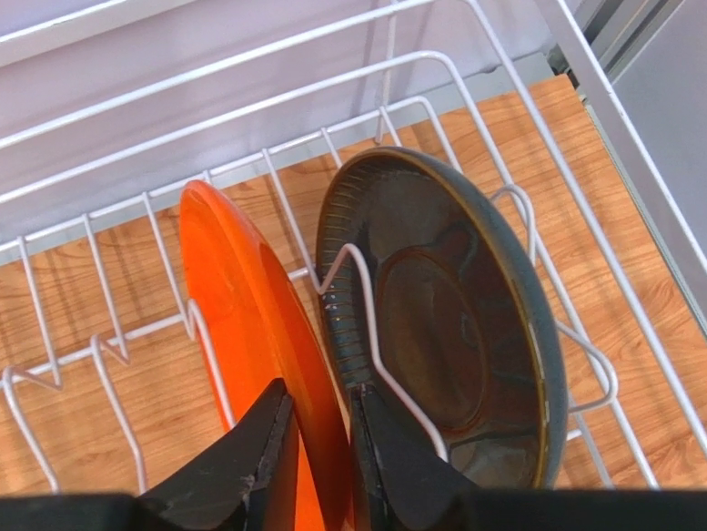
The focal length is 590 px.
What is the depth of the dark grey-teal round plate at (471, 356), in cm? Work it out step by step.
Physical span ≈ 11.9 cm
Edge pixels: (351, 160), (561, 459)
Span in the image = √((561 - 351)² + (459 - 160)²) = 365 px
Depth = focal length × physical span / span in the image = 590 × 11.9 / 365 = 19.2 cm
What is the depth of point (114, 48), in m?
0.203
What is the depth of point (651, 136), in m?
0.336
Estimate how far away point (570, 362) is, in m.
0.282
